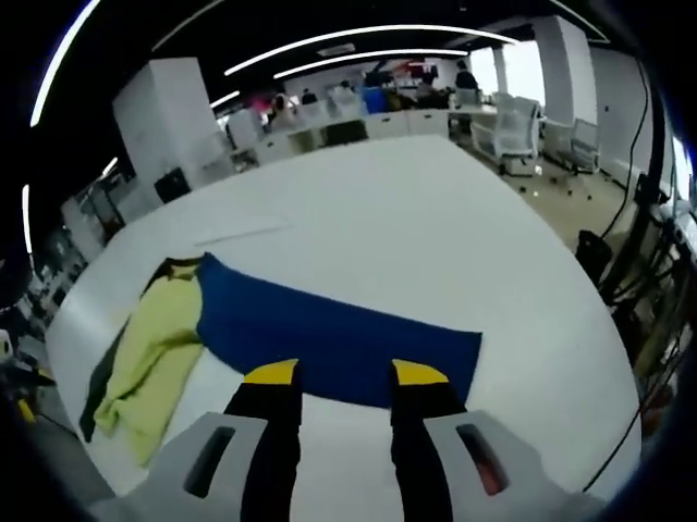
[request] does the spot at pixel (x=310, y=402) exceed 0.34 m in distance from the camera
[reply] no
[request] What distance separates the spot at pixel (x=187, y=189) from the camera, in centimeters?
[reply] about 228.8 cm
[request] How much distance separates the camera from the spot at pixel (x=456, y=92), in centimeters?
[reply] about 239.1 cm
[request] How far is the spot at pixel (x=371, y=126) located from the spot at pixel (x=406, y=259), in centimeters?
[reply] about 206.1 cm
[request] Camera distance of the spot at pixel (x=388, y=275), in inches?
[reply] about 11.1 in
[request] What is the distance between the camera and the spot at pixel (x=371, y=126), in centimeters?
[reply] about 190.9 cm
